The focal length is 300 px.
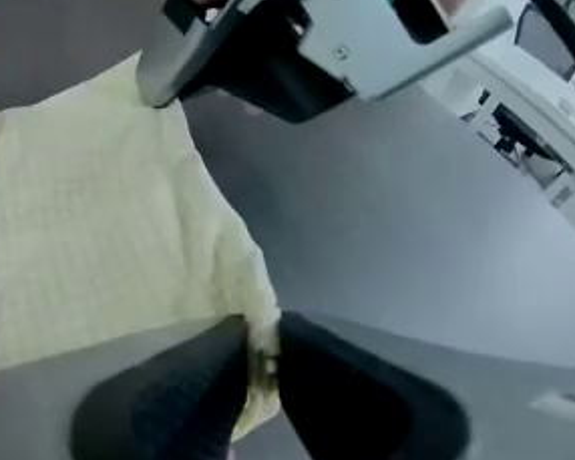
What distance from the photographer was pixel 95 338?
0.126 metres

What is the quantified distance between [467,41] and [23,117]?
24.1cm

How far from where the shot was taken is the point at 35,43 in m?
0.209

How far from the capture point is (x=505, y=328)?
0.183 metres

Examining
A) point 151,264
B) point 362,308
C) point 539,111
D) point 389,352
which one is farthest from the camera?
point 539,111

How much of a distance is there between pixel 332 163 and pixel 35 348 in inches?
8.43

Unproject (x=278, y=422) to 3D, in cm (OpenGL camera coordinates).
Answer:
(-0.3, -8.2, -12.2)

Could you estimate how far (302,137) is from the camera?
22.8 cm

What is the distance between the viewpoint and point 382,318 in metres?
0.163

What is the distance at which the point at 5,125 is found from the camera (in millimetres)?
140

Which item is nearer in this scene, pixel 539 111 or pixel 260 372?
pixel 260 372

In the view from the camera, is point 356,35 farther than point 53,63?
No

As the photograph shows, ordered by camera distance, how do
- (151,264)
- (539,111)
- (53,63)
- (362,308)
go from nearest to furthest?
(151,264), (362,308), (53,63), (539,111)

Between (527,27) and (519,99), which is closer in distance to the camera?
(519,99)

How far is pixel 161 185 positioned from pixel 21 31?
29.9 cm

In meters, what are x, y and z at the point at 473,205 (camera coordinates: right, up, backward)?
(0.160, 0.016, -0.244)

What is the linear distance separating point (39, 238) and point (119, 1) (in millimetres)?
368

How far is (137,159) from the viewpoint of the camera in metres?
0.153

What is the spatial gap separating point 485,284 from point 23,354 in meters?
0.274

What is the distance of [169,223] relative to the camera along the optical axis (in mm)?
147

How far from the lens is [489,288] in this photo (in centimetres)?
19.7

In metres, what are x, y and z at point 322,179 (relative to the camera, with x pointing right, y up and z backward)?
(0.025, 0.034, -0.209)

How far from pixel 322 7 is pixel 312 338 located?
11.3 cm
